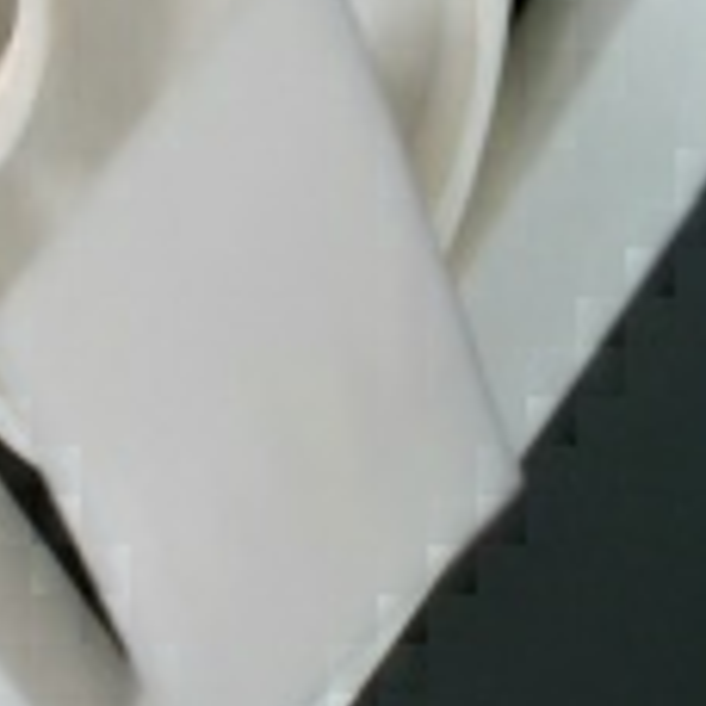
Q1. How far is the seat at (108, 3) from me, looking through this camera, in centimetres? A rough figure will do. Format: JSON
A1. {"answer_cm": 16}

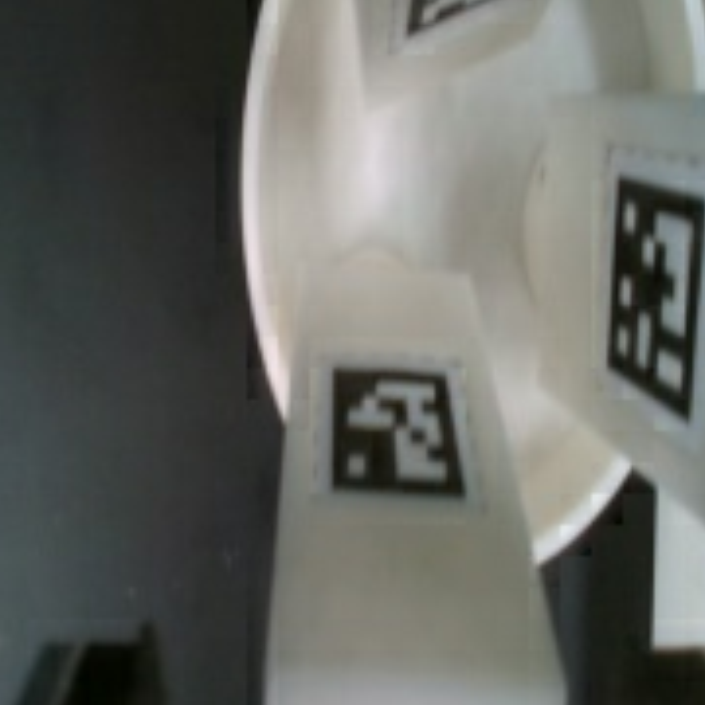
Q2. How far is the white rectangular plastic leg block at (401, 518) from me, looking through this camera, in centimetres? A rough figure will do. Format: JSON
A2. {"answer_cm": 9}

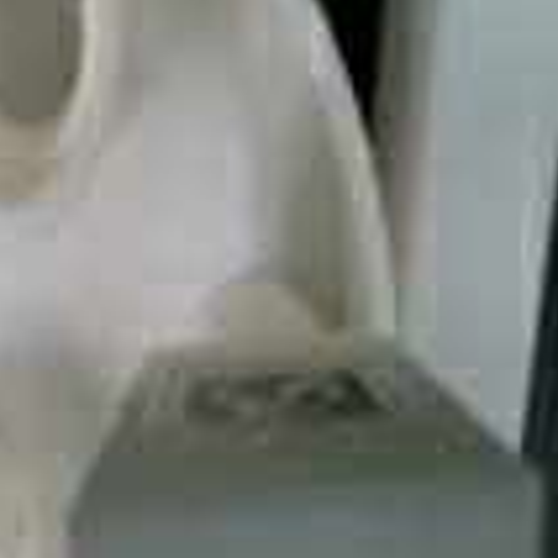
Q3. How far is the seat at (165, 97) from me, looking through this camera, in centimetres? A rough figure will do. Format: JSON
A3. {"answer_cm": 14}

